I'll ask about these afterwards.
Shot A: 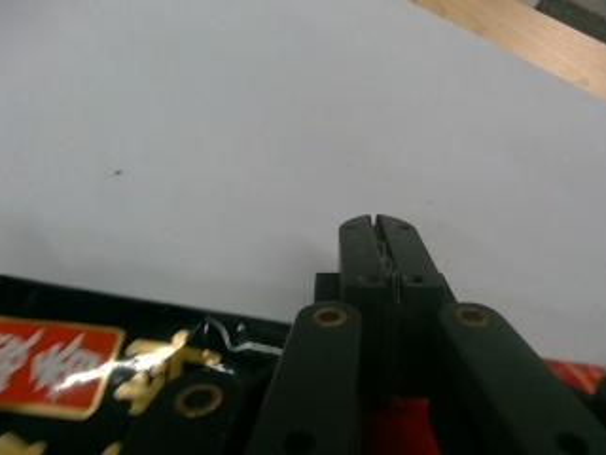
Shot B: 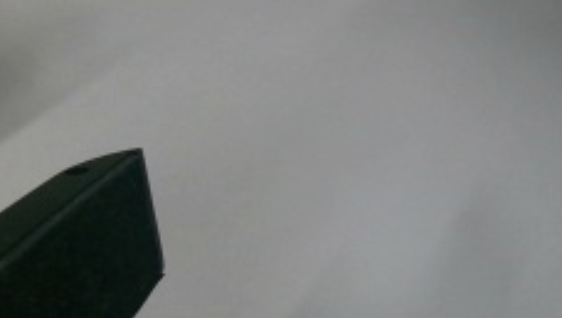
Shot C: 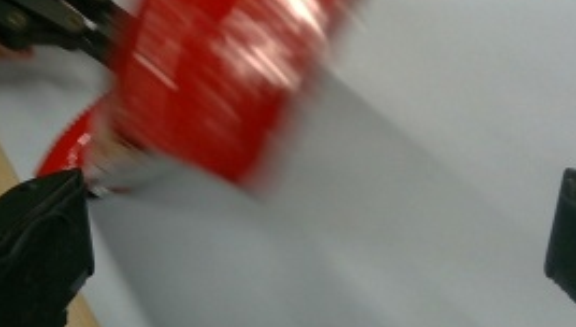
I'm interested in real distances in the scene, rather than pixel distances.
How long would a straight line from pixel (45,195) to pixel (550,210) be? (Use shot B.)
They're about 14 cm apart.
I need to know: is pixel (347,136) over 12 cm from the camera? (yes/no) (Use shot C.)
Yes.
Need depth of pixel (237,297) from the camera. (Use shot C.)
Its depth is about 19 cm.
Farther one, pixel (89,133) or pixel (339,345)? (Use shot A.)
That's pixel (89,133).
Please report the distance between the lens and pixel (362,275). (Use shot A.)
Roughly 8 cm.
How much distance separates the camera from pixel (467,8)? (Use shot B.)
Around 22 cm.
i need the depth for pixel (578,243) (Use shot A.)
Estimated at 14 cm.
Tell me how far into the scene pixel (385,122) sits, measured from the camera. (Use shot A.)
Depth: 16 cm.
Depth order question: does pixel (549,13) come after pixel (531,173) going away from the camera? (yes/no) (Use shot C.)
Yes.
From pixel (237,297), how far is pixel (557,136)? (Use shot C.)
I get 15 cm.
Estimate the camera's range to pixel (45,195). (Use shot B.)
Around 8 cm.
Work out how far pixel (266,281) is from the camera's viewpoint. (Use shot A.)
Estimated at 13 cm.
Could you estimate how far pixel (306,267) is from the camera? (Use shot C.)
About 19 cm from the camera.
